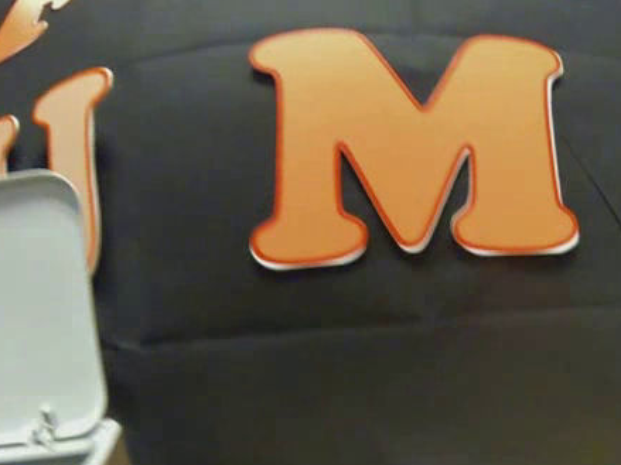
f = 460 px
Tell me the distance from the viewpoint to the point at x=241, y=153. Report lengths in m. 0.529 meters.
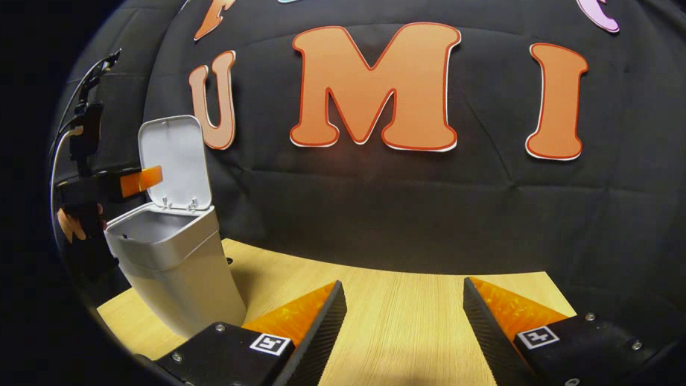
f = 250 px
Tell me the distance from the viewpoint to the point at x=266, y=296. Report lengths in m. 0.504 meters.
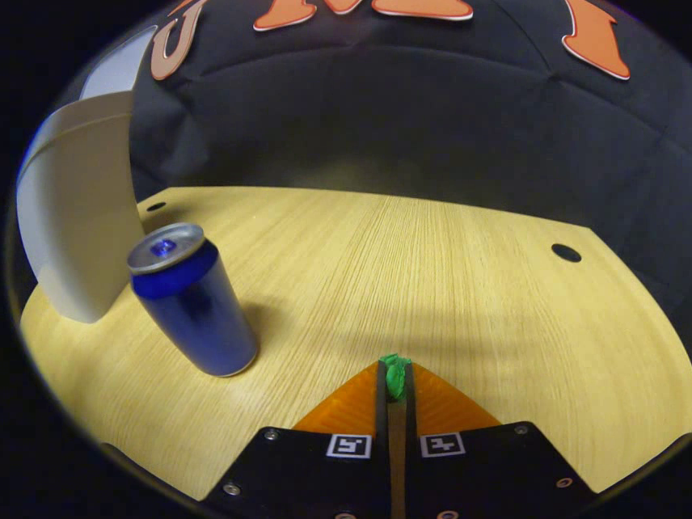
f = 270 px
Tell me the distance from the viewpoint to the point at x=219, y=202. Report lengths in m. 0.439 meters.
